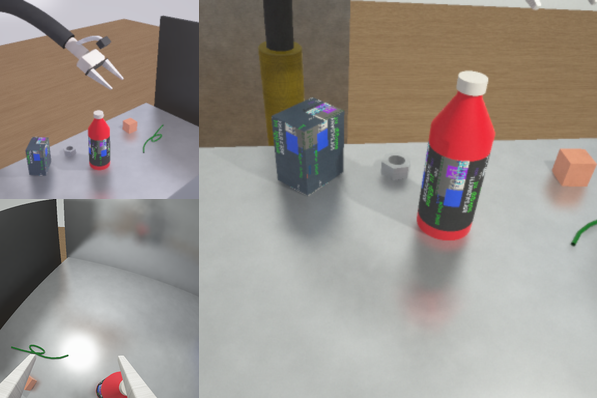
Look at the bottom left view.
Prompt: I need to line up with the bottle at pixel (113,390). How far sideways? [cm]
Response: For the bottle at pixel (113,390): 5.4 cm to the right.

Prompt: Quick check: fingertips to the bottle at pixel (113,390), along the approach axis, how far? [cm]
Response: Estimated 3.2 cm.

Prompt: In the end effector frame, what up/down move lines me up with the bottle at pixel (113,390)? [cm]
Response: Just 10.4 cm down.

